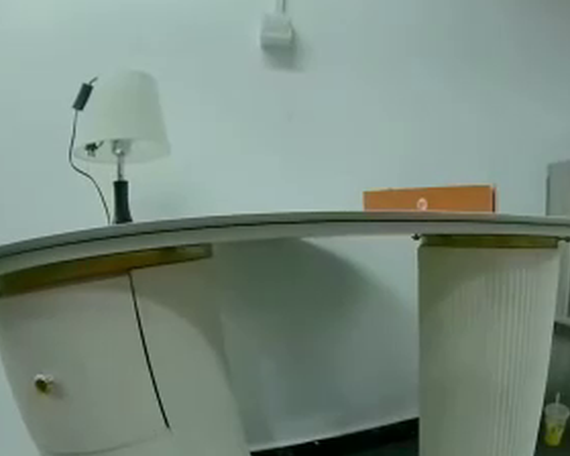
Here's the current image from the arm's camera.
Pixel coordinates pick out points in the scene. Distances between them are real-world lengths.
The distance from the spot at (345, 104) to the spot at (224, 428) is 86.1 centimetres.
The actual distance between the spot at (288, 440) and the spot at (528, 194) is close to 121.1 centimetres.
The depth of the spot at (345, 104) minus the depth of the spot at (133, 314) comes out to 49.8 centimetres.
The distance from the camera to the spot at (528, 194) comes out to 90.1 centimetres.
The spot at (357, 385) lies at roughly 85.6 centimetres from the camera.
Of the spot at (224, 428) and the spot at (288, 440), the one with the larger depth is the spot at (288, 440).
From where the picture was taken, the spot at (503, 226) is about 34.1 centimetres away.
